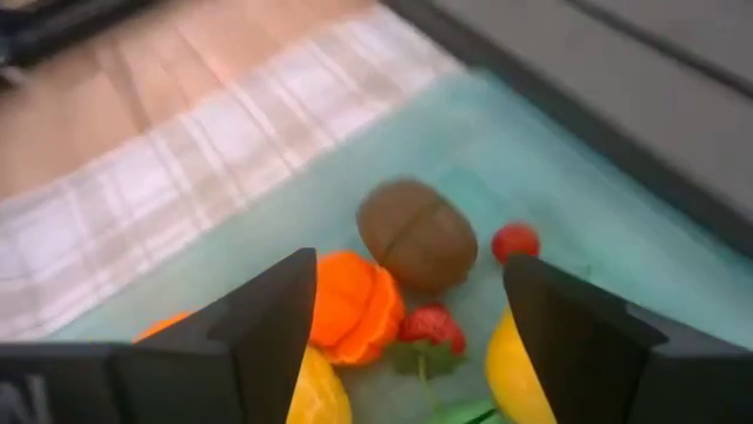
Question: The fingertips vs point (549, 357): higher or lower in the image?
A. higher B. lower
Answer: A

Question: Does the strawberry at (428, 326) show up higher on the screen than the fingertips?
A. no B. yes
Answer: A

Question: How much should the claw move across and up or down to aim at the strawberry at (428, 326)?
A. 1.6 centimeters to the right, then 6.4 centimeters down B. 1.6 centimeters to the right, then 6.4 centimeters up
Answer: A

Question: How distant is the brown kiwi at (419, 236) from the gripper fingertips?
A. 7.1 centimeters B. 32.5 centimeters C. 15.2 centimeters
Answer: A

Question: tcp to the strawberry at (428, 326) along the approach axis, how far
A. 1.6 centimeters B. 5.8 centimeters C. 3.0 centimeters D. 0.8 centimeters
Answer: B

